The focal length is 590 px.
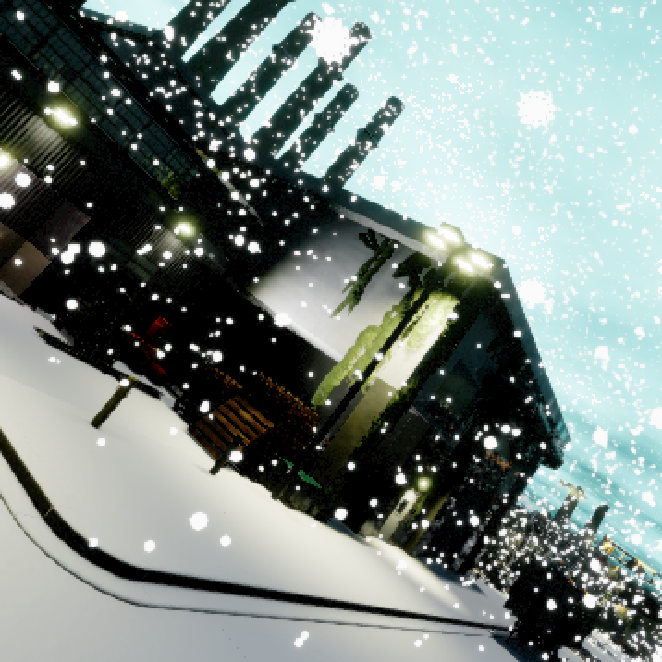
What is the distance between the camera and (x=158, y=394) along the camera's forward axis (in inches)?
823

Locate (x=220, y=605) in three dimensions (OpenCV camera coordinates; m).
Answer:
(-1.60, 4.08, 9.39)

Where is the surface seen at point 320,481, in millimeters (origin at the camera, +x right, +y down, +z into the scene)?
(-236, 4850, 19867)

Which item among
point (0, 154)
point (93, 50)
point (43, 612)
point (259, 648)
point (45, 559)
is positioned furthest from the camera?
point (0, 154)

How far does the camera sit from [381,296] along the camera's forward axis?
22.6m

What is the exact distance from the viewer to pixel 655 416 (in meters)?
4.28

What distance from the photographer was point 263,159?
2774cm

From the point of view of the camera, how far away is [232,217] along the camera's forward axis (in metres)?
24.1

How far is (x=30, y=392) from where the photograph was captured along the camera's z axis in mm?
11693

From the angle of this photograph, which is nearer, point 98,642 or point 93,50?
point 98,642

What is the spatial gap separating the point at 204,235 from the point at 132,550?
16628 millimetres

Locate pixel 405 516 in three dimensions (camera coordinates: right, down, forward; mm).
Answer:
(3431, 8104, 26598)

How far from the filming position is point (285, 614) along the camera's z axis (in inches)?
429

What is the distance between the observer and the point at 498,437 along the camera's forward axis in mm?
30675

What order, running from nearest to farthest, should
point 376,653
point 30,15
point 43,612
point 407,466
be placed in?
point 43,612 < point 376,653 < point 30,15 < point 407,466

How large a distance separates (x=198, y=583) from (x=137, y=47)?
129 feet

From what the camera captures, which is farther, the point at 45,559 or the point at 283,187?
the point at 283,187

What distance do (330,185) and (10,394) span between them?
1692 cm

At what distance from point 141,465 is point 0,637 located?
659 centimetres

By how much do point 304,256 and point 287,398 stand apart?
7.40 metres

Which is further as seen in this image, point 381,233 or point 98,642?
point 381,233

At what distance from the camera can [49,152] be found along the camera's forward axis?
60.4 ft

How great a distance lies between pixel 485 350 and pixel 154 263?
45.1 ft
